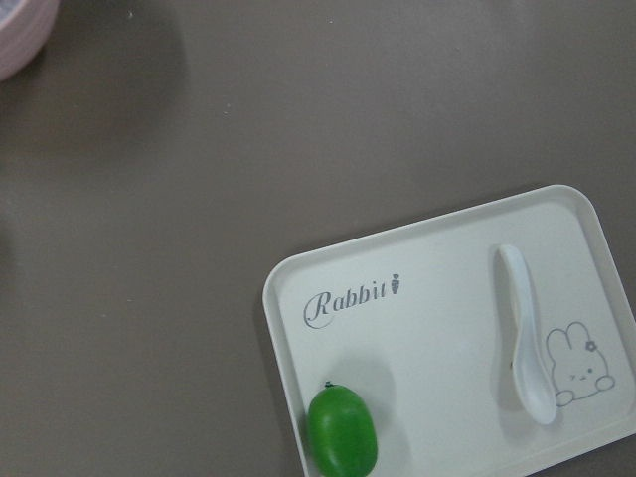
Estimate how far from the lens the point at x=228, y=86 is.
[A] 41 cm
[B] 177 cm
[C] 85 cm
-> [A] 41 cm
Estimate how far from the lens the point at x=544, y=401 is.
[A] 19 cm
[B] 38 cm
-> [B] 38 cm
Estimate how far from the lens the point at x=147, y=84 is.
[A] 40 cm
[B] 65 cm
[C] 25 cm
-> [A] 40 cm
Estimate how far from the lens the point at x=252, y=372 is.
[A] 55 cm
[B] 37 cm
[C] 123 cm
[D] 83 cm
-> [B] 37 cm
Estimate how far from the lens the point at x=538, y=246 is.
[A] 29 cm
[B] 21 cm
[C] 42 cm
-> [C] 42 cm
